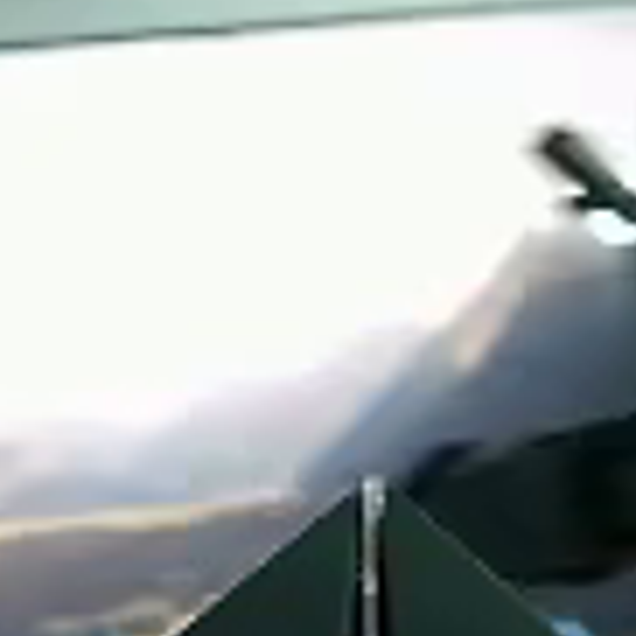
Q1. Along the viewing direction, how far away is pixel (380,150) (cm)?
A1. The range from the camera to pixel (380,150) is 117.7 cm.

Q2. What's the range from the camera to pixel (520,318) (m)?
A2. The range from the camera to pixel (520,318) is 1.077 m.

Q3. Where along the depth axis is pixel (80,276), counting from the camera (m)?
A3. Pixel (80,276) sits 1.027 m from the camera.

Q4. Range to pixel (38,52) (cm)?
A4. The distance from the camera to pixel (38,52) is 117.6 cm.

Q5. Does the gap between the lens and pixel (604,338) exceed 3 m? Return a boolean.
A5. False

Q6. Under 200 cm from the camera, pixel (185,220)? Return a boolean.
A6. True

